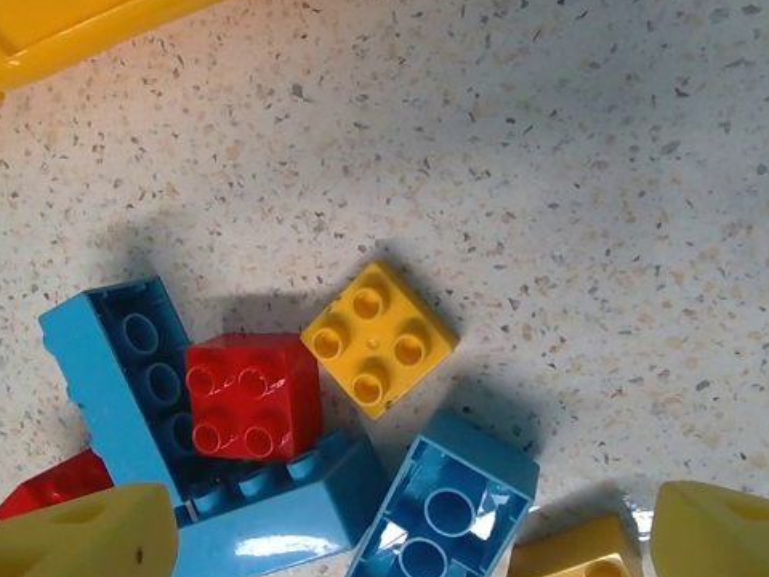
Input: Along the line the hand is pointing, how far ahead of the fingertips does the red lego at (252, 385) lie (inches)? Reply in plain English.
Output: Only counting the approach direction, the red lego at (252, 385) is forward of the fingertip plane by 2.8 inches.
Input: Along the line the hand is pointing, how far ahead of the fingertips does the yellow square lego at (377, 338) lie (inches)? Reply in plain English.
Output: Only counting the approach direction, the yellow square lego at (377, 338) is forward of the fingertip plane by 3.0 inches.
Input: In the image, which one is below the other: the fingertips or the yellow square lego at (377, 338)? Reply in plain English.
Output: In the image, the fingertips are below the yellow square lego at (377, 338).
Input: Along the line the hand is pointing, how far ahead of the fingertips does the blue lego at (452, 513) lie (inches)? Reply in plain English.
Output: Only counting the approach direction, the blue lego at (452, 513) is forward of the fingertip plane by 1.9 inches.
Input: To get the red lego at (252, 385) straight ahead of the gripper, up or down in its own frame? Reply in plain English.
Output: In the gripper's frame, the vertical direction toward the red lego at (252, 385) is down.
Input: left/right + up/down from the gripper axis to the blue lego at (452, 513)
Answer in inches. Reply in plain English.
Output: In the tool frame, pointing the fingers straight at the blue lego at (452, 513) calls for a shift of 0.4 inches right and 2.0 inches down.
